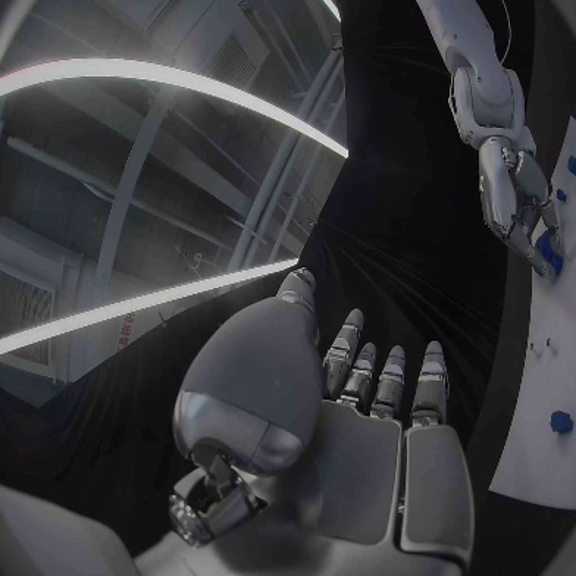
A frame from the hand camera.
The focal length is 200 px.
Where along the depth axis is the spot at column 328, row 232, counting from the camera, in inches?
58.0 inches
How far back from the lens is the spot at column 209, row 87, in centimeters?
104.8 centimeters
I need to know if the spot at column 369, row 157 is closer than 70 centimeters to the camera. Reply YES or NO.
NO
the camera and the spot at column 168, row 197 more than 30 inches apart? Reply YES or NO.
YES
